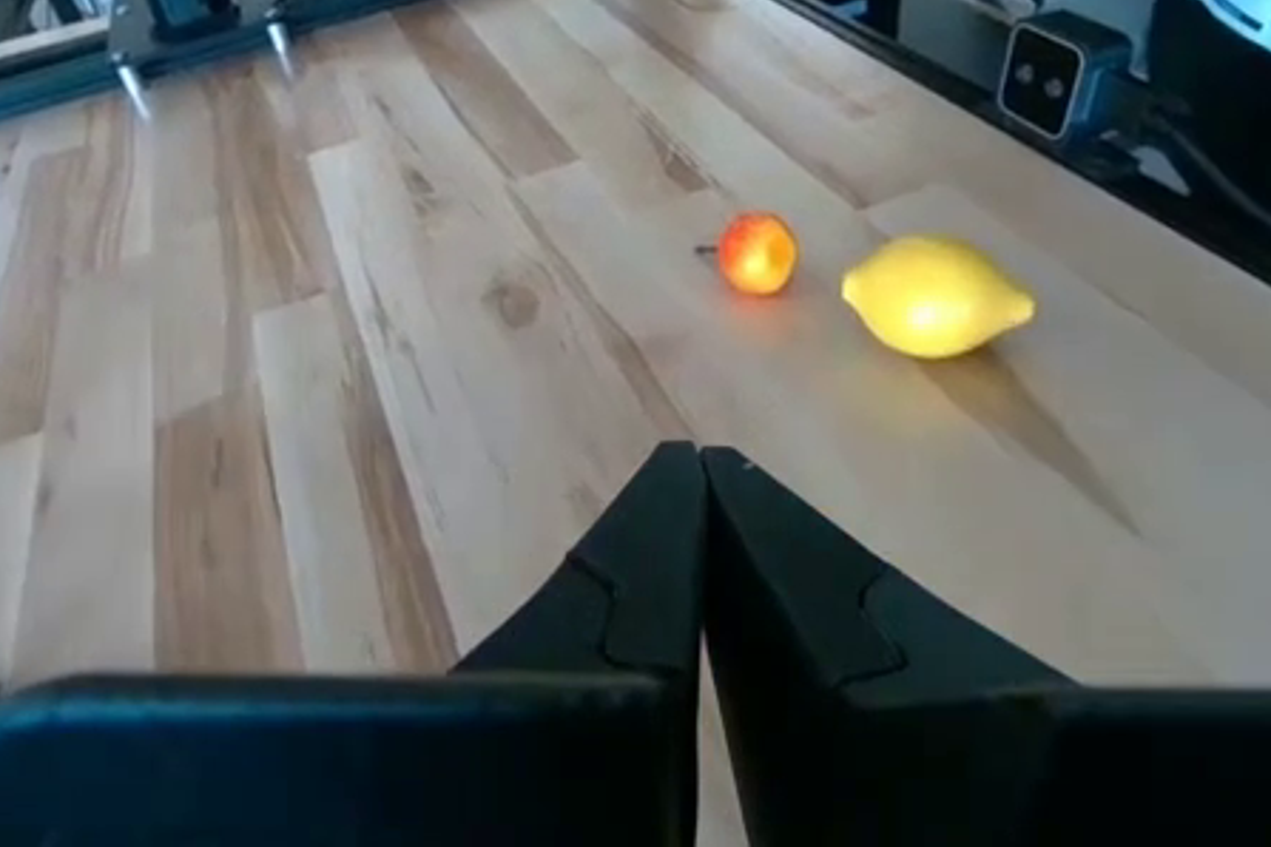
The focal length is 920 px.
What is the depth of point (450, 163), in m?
0.503
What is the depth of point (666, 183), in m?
0.456
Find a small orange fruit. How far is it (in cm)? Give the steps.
Pixel: (760, 240)
Endpoints: (717, 254), (797, 254)
Apparent size = 797 − 717 = 80 px
Real size ≈ 3.2 cm
Distance = focal length × real size ÷ apparent size = 920 × 3.2 ÷ 80 = 36.8 cm
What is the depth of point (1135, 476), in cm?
28.5
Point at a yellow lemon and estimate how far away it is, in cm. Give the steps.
Pixel: (931, 294)
Endpoints: (886, 249), (980, 343)
Apparent size = √((980 − 886)² + (343 − 249)²) = 133 px
Real size ≈ 4.6 cm
Distance = focal length × real size ÷ apparent size = 920 × 4.6 ÷ 133 = 31.8 cm
